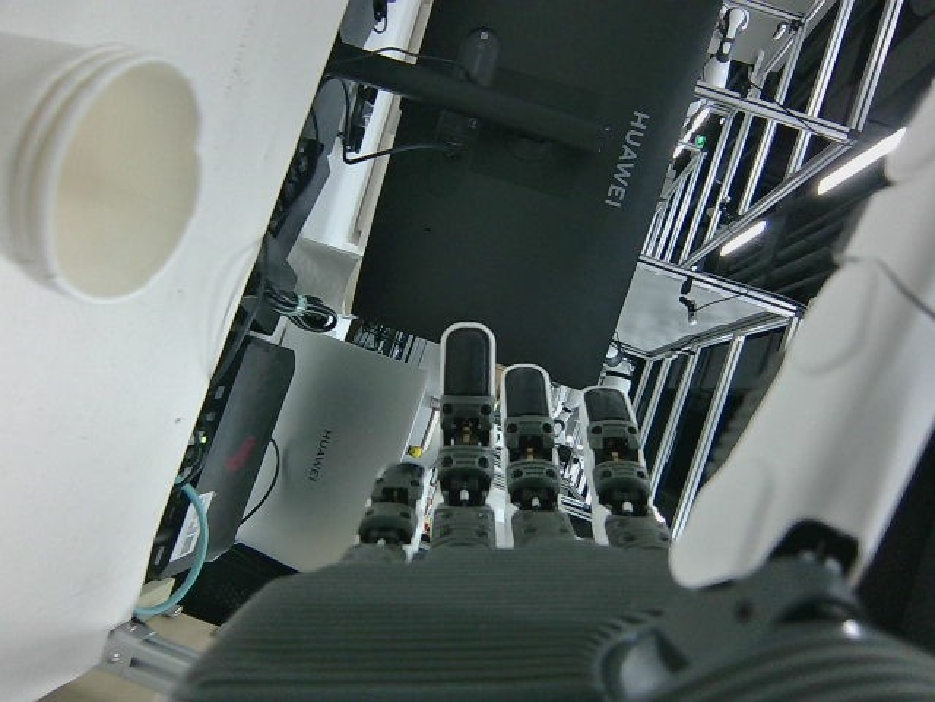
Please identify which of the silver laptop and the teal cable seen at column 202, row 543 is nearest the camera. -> teal cable
